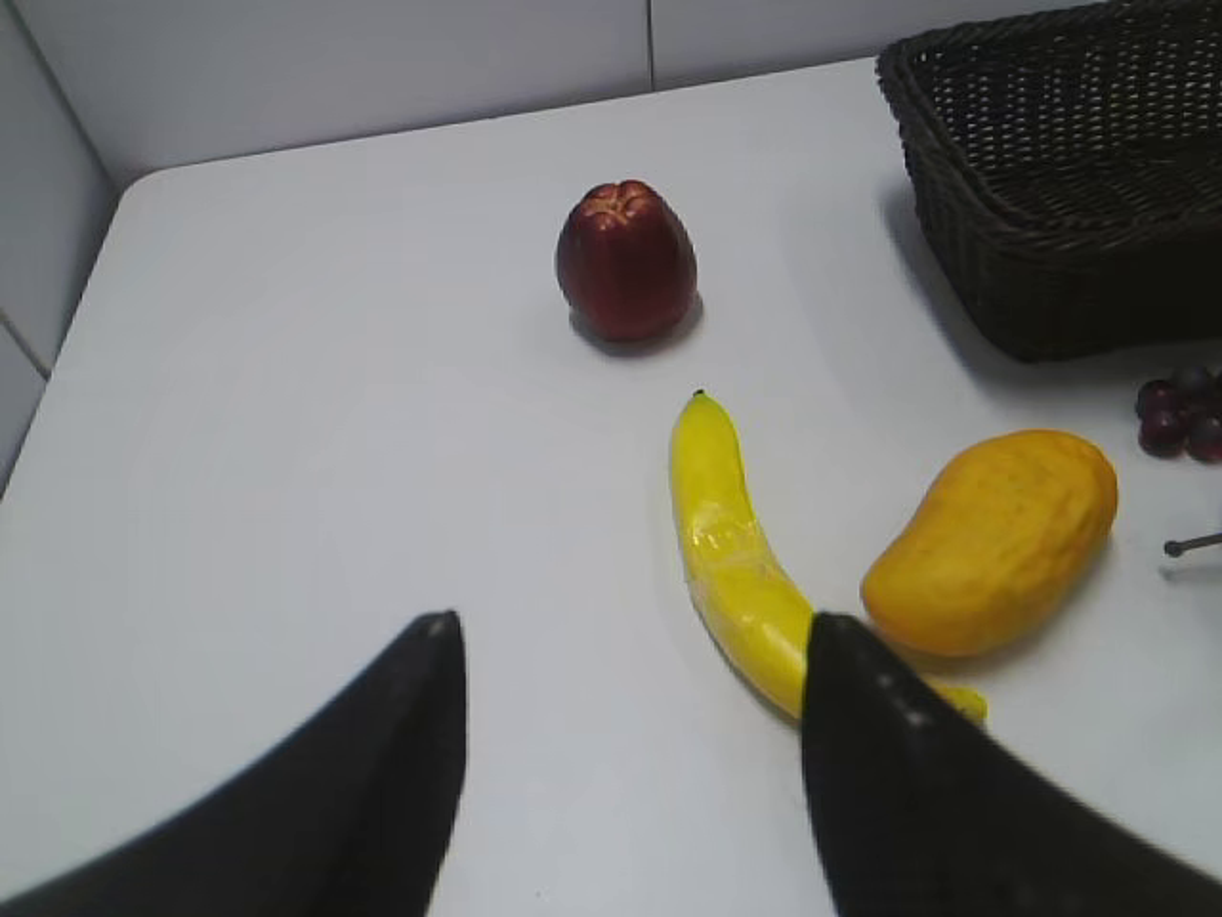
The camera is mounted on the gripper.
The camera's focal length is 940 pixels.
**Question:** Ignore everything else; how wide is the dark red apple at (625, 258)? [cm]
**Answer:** 7.1 cm

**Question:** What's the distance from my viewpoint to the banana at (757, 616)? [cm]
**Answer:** 36.5 cm

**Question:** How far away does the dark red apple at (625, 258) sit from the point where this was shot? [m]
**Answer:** 0.477 m

